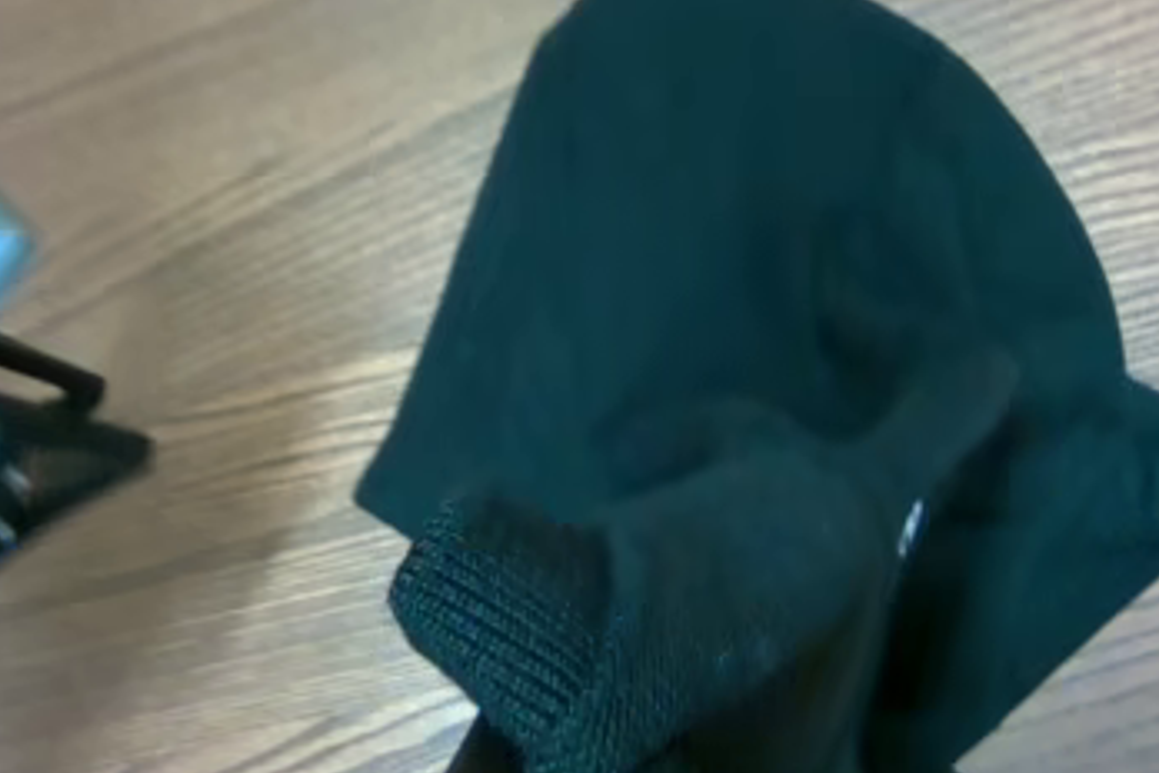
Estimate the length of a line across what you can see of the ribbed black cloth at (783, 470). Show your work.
Actual span ≈ 32.5 cm
Edges: (477, 207), (1032, 685)
Span in the image = sqrt((1032 - 477)^2 + (685 - 207)^2) = 732 px
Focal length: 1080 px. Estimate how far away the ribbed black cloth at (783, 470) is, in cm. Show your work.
Distance = focal length * actual span / span in the image = 1080 * 32.5 / 732 = 48.0 cm
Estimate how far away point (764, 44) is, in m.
0.51
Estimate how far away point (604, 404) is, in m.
0.50
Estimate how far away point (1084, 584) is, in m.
0.43
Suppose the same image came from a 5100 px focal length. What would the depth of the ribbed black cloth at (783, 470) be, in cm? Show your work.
Distance = focal length * actual span / span in the image = 5100 * 32.5 / 732 = 226.4 cm
